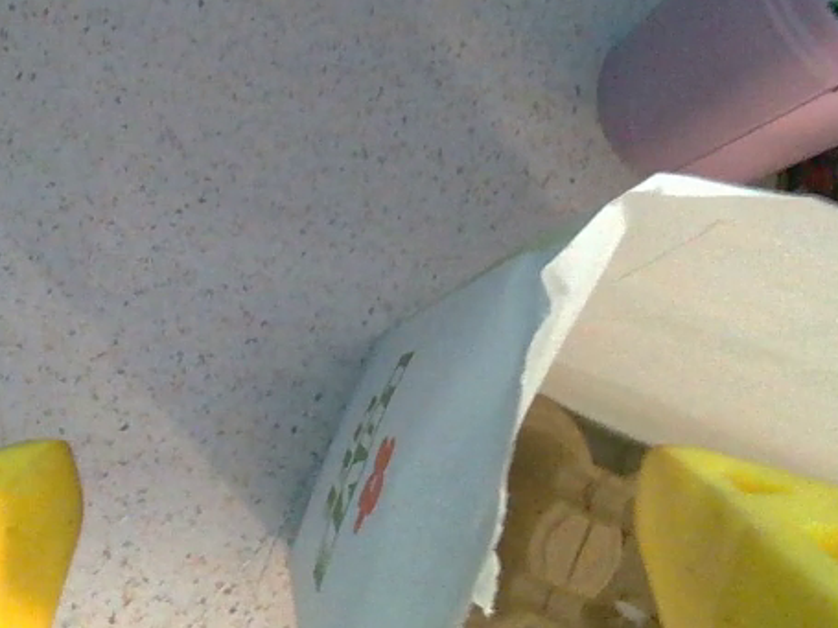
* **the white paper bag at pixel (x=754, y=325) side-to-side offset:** 8.9 centimetres to the right
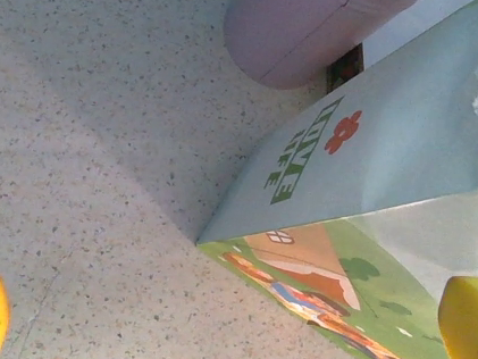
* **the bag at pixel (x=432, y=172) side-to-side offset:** 6.4 centimetres to the right
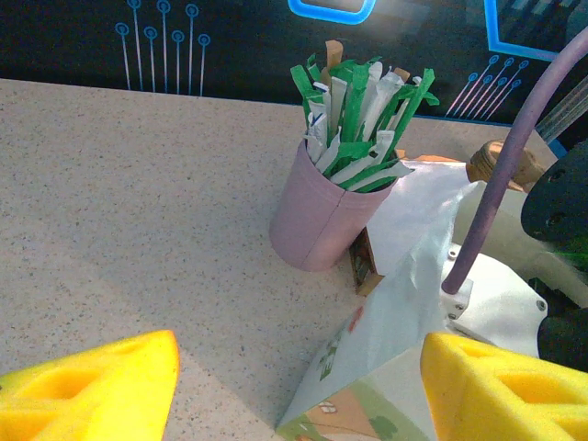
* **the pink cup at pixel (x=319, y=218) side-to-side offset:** 1.9 centimetres to the right
